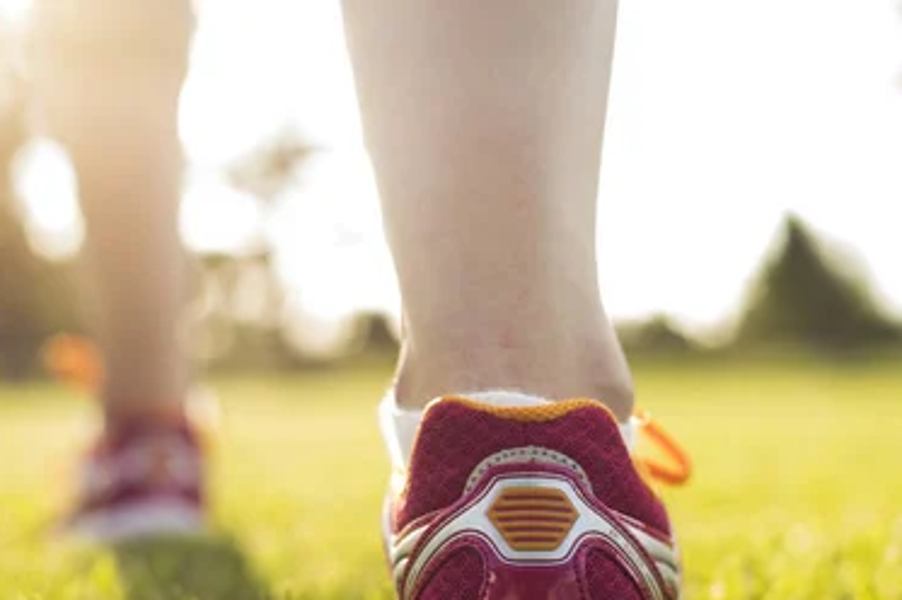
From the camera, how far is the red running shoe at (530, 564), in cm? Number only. 49.7
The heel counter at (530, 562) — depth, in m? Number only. 0.497
